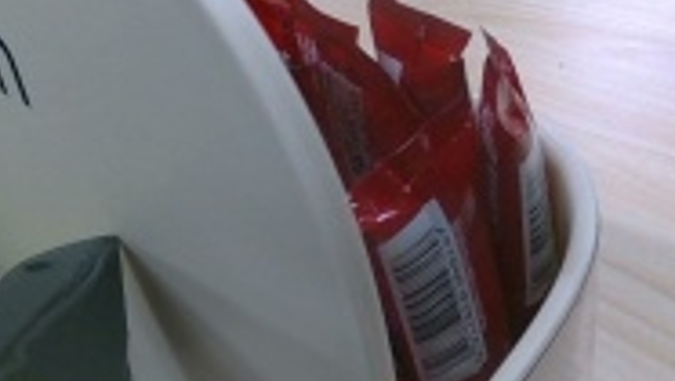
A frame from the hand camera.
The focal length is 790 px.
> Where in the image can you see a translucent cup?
can't see any translucent cup
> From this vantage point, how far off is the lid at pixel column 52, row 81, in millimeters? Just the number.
93
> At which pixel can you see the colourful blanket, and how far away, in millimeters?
not in view
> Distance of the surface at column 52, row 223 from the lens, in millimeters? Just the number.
107
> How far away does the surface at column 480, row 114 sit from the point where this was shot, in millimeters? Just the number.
120
